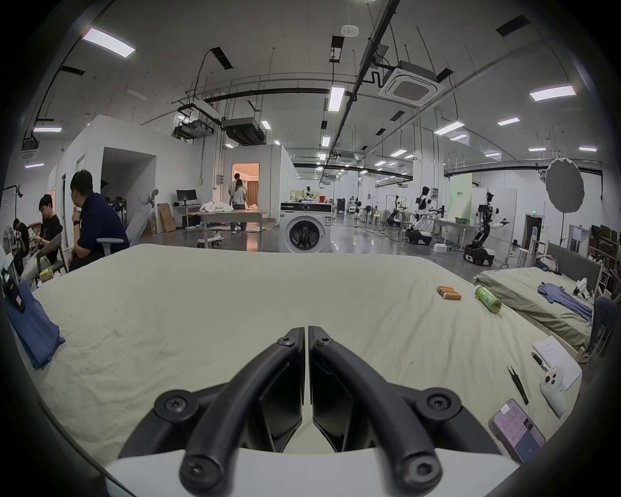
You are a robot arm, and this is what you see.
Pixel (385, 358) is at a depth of 11.9 inches.
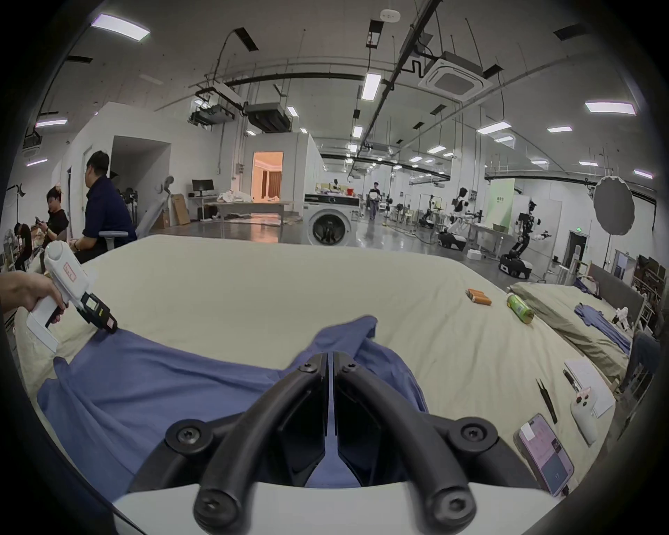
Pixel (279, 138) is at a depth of 225.8 inches.
